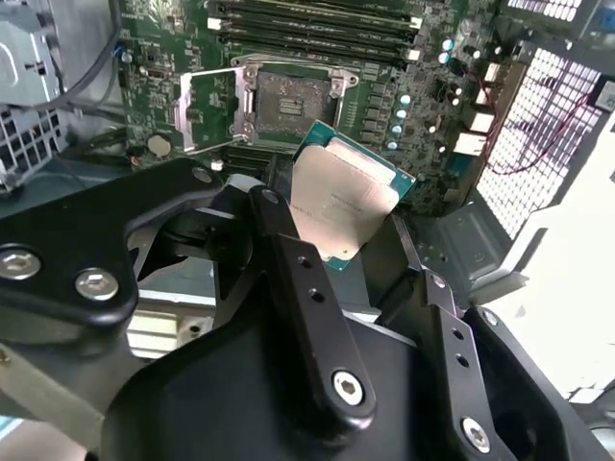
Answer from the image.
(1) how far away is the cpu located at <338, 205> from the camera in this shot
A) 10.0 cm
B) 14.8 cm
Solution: B)
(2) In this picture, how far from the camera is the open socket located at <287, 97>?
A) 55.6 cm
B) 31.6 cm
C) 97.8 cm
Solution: B)
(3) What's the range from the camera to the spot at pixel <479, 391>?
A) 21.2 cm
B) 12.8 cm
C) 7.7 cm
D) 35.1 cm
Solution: C)
